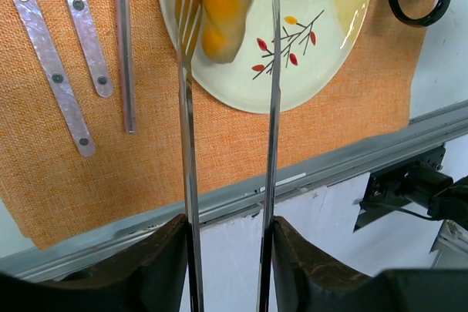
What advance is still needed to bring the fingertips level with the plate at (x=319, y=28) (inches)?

8.5 in along the approach axis.

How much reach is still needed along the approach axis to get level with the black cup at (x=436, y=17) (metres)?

0.208 m.

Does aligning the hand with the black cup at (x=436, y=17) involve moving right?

Yes.

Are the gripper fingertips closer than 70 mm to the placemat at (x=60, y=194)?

No.

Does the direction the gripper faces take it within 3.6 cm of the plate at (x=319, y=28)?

No.

